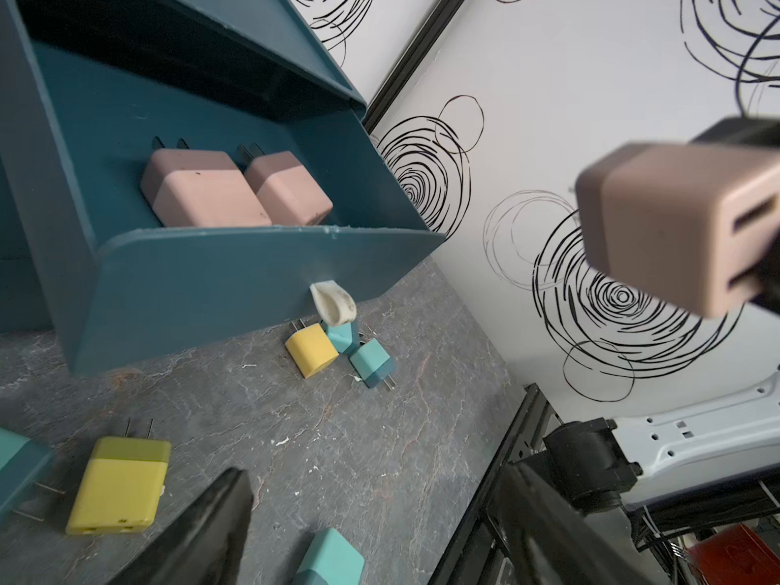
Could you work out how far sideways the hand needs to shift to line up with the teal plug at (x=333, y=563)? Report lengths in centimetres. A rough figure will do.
It's 3 cm to the left.
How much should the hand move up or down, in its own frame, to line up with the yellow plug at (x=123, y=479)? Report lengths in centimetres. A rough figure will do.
You'd move 9 cm down.
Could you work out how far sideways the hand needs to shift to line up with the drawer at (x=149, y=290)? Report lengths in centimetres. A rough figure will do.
It's 6 cm to the left.
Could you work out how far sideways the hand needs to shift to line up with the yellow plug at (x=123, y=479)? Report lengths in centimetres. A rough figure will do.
It's 15 cm to the left.
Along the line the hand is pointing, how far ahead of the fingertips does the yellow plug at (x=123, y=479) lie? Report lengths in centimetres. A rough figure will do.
7 cm in the pointing direction.
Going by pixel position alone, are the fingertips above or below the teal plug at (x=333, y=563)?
The fingertips appear above the teal plug at (x=333, y=563) in the image.
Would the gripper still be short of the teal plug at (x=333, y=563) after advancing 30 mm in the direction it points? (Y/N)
Y
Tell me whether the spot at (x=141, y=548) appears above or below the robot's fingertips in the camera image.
The spot at (x=141, y=548) appears below the robot's fingertips in the camera image.
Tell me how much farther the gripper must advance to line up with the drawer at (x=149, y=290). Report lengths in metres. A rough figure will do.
About 0.02 m along the axis.
